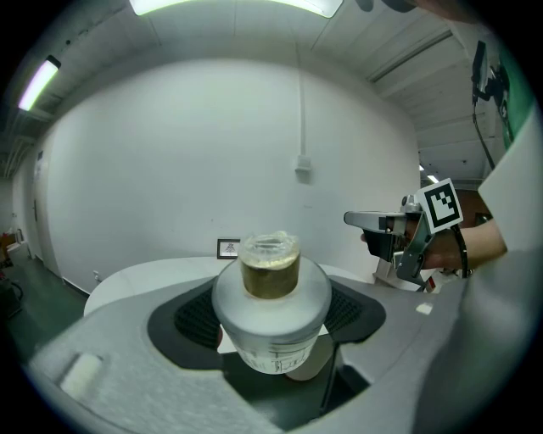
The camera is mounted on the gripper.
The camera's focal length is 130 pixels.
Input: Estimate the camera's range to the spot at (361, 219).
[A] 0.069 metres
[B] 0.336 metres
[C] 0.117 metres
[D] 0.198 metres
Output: D
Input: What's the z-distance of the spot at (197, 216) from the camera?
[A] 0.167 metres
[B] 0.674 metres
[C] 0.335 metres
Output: B
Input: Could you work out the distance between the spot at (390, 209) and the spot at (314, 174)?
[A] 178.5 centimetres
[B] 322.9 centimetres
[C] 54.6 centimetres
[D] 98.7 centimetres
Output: D
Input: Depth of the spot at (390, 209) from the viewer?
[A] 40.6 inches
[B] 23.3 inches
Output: A
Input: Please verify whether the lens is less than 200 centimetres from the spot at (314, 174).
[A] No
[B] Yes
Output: B
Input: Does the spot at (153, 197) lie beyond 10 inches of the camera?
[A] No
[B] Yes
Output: B
